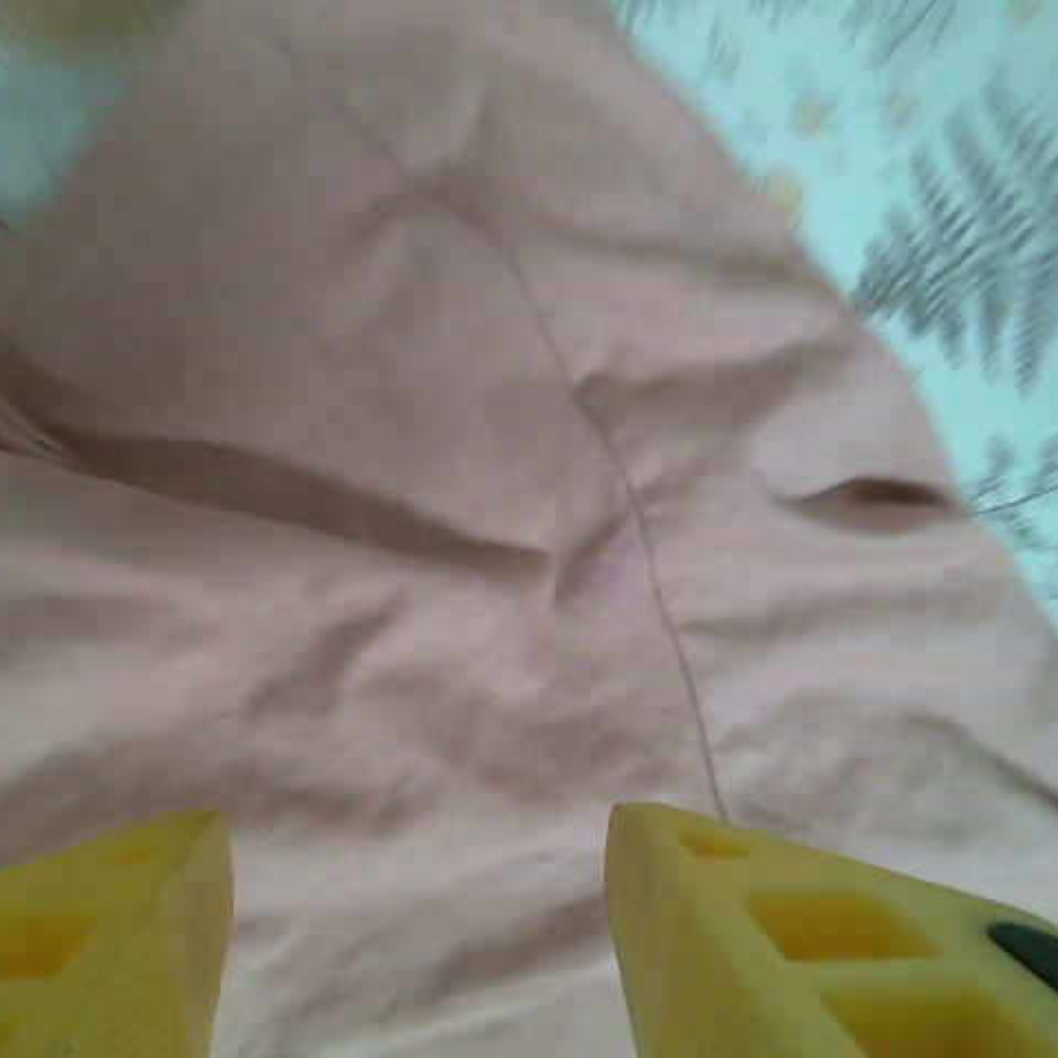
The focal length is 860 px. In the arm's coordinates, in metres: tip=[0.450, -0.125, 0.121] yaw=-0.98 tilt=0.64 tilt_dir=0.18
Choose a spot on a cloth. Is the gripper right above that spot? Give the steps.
Cloth: pixel (408, 479)
Spot straight below the gripper: (302, 756)
Offset right in the image: about 0.023 m
Offset up in the image: about 0.058 m
Image right, in the arm's axes = (cos(yaw), sin(yaw)) = (cos(-0.98), sin(-0.98)) = (0.557, -0.830)
Image up, in the arm's axes = (-sin(yaw), cos(yaw)) = (0.830, 0.557)
Move = offset right * image right + offset up * image up = 0.023 * (0.557, -0.830) + 0.058 * (0.830, 0.557) = (0.061, 0.013) m
New position = tip + move = (0.450, -0.125) + (0.061, 0.013) = (0.511, -0.112) m
Distance to move = sqrt(0.061^2 + 0.013^2) = 0.062 m
Lined up (within 0.02 m)? 0.062 >= 0.02, so no
